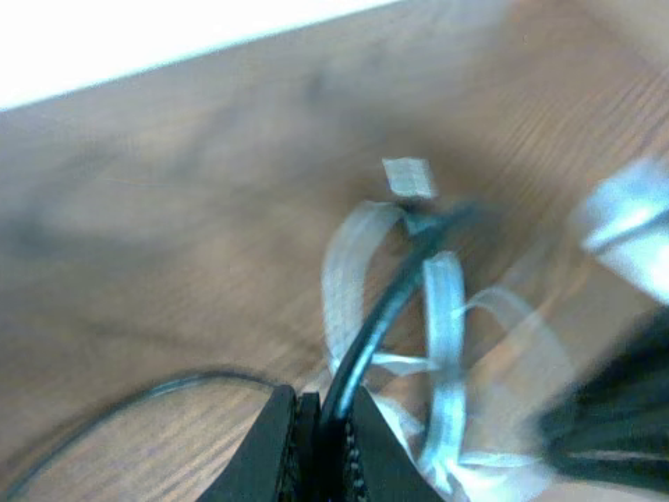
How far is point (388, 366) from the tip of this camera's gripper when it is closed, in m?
0.205

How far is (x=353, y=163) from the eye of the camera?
367 mm

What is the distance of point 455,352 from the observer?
0.314 meters

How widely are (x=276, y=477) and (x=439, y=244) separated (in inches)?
12.26

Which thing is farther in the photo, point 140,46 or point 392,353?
point 140,46

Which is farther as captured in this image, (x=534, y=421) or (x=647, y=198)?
(x=534, y=421)

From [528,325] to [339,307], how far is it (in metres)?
0.154

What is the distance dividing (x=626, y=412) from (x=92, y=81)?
37.0cm

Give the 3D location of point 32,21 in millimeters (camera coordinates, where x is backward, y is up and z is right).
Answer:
(-268, 140, -184)

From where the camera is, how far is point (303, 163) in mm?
350

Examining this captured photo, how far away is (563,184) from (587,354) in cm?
17.6

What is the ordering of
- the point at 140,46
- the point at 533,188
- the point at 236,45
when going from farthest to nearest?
1. the point at 533,188
2. the point at 236,45
3. the point at 140,46

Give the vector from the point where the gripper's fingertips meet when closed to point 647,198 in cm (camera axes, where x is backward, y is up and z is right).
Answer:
(-5.3, 5.1, 10.5)

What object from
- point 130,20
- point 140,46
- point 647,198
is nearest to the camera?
point 647,198

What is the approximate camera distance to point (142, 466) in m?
0.221

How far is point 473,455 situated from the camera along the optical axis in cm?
28.3

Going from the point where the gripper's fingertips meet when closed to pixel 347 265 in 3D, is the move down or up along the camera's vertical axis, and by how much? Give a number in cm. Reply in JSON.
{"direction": "up", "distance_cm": 2.4}

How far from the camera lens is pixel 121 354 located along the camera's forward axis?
0.792 feet

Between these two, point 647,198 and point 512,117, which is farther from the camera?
point 512,117

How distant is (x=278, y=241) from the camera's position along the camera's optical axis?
12.13 inches

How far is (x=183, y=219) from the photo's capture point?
0.958 feet

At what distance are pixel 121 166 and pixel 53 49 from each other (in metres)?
0.089

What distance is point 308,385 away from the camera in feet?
0.883

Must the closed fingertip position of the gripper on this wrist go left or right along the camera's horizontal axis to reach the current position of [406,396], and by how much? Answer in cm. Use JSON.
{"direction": "right", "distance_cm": 4.9}

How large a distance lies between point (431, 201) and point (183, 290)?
211 mm

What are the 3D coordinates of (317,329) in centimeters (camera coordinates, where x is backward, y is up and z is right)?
(-28.7, -5.0, -1.1)

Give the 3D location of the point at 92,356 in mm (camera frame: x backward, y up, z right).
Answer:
(-236, -56, -129)
